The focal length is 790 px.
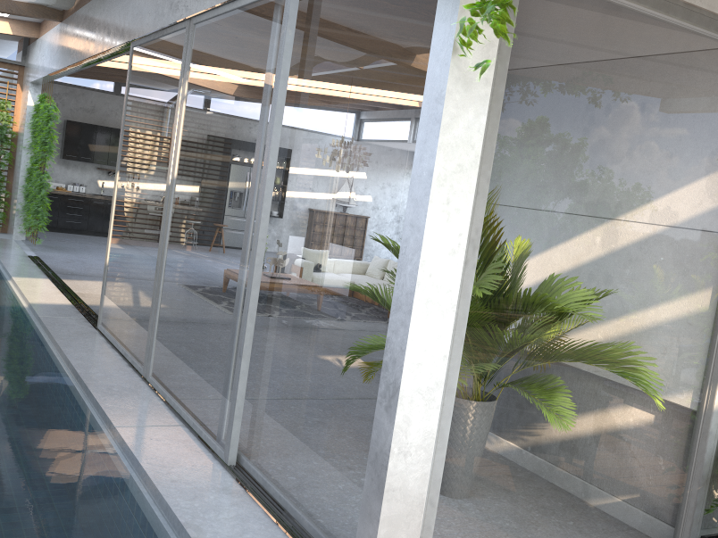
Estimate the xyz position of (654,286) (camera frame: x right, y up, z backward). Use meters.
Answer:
(1.40, -0.08, -3.73)

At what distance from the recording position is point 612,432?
12.3 ft

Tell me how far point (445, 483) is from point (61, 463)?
2265 millimetres

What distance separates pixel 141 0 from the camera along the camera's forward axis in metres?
7.16

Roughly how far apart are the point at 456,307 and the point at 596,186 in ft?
2.93

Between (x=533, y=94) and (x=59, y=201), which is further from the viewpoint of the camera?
(x=59, y=201)

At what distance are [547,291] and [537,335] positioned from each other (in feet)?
0.65

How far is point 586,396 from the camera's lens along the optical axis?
3.62 metres

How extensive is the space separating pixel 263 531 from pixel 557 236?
1.93 metres

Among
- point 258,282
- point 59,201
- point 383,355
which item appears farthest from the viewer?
point 59,201

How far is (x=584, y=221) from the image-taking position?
11.3 feet

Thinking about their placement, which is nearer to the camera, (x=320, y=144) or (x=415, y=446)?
(x=415, y=446)

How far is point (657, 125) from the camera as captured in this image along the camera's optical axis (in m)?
3.58

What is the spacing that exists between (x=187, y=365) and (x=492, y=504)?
2.55 metres

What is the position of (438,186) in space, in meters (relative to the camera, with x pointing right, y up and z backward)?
(0.30, 0.31, -2.98)

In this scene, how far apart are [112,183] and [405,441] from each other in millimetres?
15367

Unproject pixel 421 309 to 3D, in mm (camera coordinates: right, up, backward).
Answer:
(241, -154, -3030)

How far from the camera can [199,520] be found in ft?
12.3

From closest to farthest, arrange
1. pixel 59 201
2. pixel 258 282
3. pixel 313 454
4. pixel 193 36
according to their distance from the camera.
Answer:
pixel 313 454 → pixel 258 282 → pixel 193 36 → pixel 59 201

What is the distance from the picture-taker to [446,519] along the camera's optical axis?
3325mm

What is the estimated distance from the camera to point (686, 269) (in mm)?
3828

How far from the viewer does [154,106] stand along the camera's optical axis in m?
6.52
